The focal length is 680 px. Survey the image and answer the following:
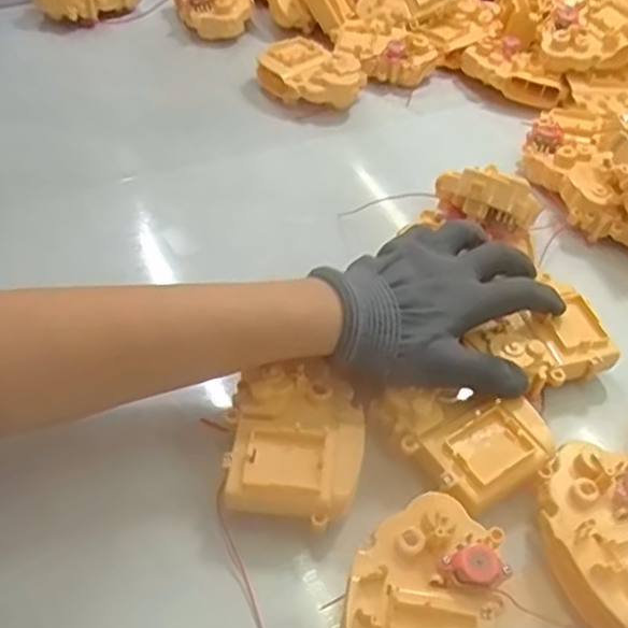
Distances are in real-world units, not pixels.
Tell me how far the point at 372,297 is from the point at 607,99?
1.275ft

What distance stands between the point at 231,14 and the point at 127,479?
49.5 cm

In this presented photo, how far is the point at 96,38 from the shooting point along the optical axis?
71.2 centimetres

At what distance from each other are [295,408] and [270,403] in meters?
0.014

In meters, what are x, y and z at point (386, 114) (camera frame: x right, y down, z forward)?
(0.067, -0.183, 0.632)

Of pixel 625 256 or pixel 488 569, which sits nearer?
pixel 488 569

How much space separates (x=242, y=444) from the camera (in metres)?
0.352

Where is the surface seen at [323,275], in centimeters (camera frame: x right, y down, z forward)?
(0.5, -2.1, 37.9)

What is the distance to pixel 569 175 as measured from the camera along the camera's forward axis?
514 mm

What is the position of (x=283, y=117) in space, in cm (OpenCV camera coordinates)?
(-2.7, -17.7, 63.1)

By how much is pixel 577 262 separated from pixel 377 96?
0.862 feet

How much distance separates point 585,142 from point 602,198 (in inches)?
3.14

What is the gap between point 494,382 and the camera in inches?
14.52

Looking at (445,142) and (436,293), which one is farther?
(445,142)

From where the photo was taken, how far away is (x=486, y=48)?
64.7cm

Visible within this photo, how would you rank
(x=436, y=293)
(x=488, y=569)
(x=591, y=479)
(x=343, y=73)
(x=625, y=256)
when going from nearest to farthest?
(x=488, y=569), (x=591, y=479), (x=436, y=293), (x=625, y=256), (x=343, y=73)

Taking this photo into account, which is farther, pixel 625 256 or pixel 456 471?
pixel 625 256

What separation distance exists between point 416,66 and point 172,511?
0.473 metres

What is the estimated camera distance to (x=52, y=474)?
1.256ft

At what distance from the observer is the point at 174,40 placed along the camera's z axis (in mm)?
709

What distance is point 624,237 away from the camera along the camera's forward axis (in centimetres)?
49.7

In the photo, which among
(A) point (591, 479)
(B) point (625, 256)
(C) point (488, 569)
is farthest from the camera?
(B) point (625, 256)

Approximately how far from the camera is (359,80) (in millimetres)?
610
